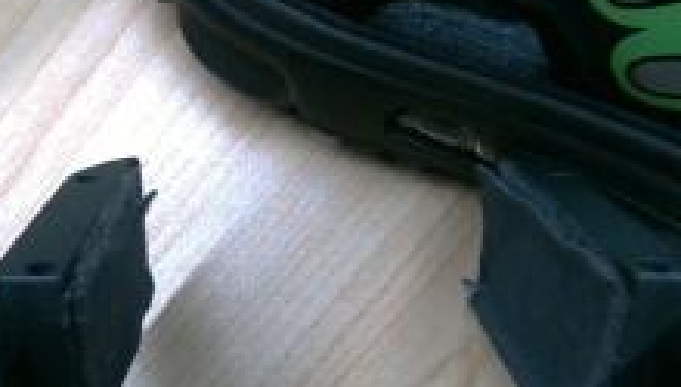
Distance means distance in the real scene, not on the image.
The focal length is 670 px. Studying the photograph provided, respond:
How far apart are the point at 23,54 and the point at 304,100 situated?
0.223ft

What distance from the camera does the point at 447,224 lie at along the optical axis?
116mm

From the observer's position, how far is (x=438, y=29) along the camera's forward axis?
0.089m

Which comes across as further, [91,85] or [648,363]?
[91,85]

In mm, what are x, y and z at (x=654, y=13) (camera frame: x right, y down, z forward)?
(34, -20, 78)

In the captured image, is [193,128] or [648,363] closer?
[648,363]

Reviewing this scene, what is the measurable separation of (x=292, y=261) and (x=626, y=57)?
58 millimetres

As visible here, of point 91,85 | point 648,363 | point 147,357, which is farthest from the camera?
point 91,85

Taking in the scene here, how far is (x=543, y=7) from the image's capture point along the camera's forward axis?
0.082 m

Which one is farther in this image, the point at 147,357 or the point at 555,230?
the point at 147,357

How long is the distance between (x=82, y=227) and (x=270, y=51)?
37mm

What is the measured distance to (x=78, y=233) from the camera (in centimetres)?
7.6

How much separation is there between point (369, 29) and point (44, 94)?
71 millimetres

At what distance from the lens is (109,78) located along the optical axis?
129 millimetres

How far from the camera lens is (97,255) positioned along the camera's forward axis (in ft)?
0.247

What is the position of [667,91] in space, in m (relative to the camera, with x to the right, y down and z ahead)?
(0.038, -0.012, 0.083)

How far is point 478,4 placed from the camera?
85 millimetres

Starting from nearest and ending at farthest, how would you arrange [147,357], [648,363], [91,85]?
[648,363] → [147,357] → [91,85]

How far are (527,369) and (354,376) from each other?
0.096 ft

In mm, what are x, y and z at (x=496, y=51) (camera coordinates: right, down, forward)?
(19, -18, 88)

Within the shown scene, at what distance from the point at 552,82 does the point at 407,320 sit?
1.69 inches

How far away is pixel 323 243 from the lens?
0.114 meters

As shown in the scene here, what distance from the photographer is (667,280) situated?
0.068 m
